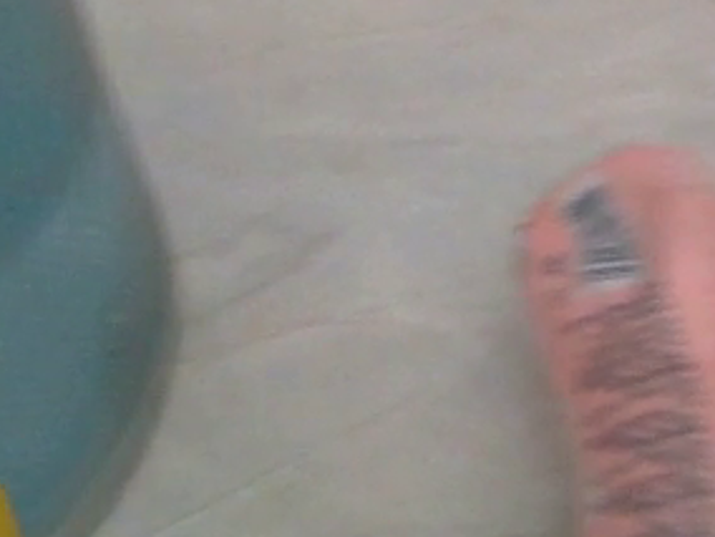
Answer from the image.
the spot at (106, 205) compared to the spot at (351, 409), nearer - the spot at (106, 205)
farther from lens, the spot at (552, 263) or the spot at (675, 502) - the spot at (552, 263)
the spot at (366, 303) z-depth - 12.4 inches
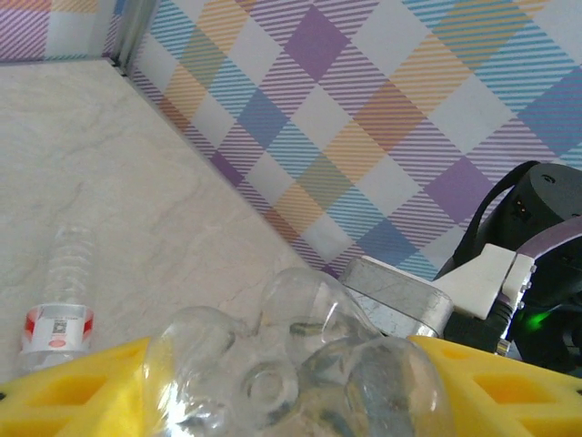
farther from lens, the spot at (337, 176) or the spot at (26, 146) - the spot at (337, 176)
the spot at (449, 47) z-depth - 20.6 inches
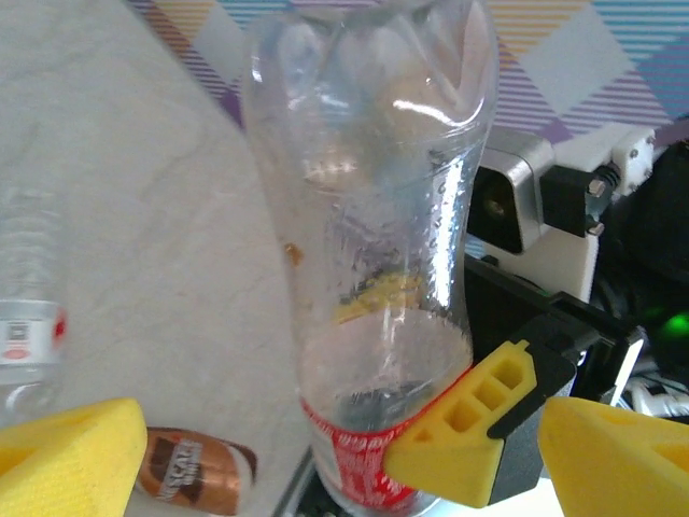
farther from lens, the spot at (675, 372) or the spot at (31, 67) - the spot at (31, 67)
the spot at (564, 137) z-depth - 21.0 inches
